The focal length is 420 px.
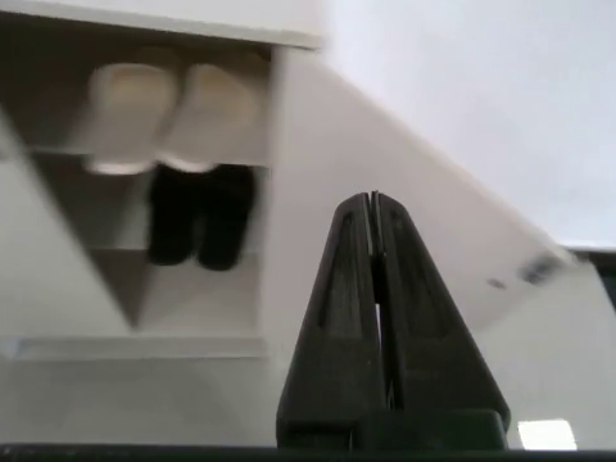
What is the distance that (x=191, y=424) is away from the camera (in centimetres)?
86.6

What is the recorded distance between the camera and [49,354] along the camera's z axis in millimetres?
941

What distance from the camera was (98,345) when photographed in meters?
0.949

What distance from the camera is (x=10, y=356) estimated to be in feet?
3.074

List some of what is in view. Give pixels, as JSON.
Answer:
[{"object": "white slippers", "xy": [163, 109]}]

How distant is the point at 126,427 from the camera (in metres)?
0.884

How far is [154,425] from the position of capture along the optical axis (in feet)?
2.860

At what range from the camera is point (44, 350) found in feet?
3.093
